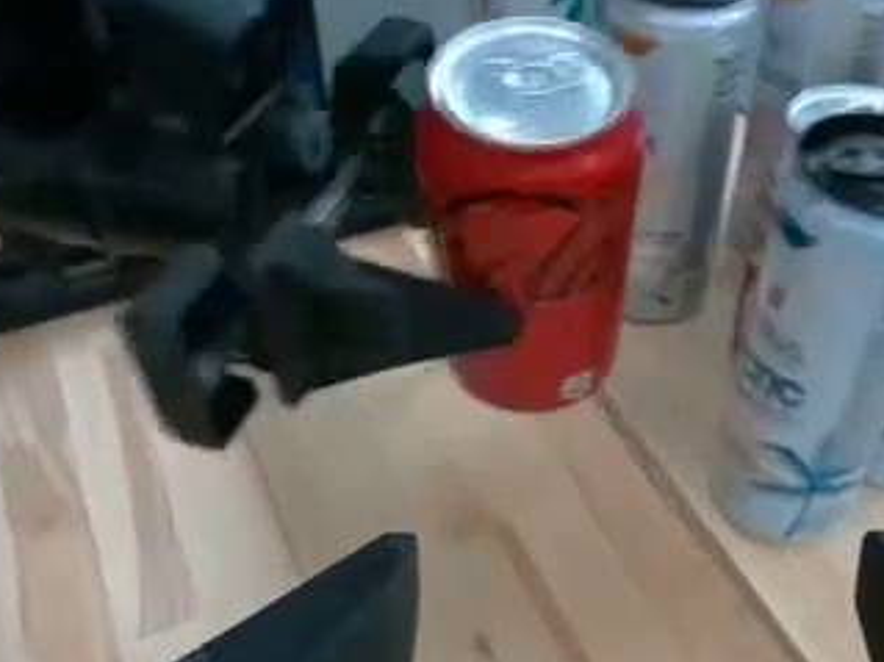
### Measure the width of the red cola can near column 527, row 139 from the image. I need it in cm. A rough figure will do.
6

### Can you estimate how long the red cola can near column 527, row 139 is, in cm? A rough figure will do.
12

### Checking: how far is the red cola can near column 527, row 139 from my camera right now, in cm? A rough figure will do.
23

